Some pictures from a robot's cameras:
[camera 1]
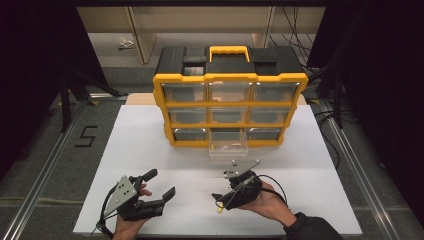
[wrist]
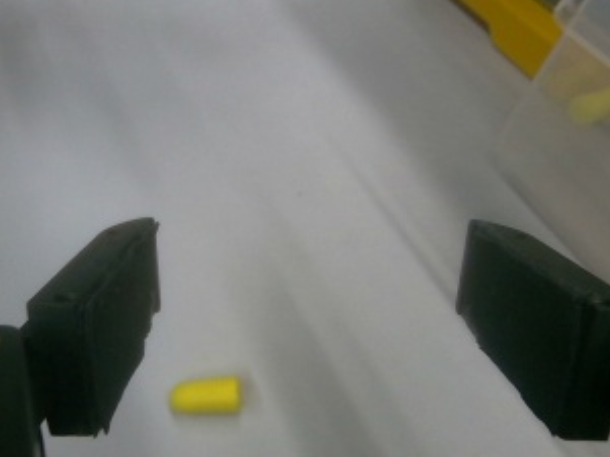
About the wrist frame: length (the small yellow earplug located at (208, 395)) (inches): 1.0
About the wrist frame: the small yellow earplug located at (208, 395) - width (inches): 0.5
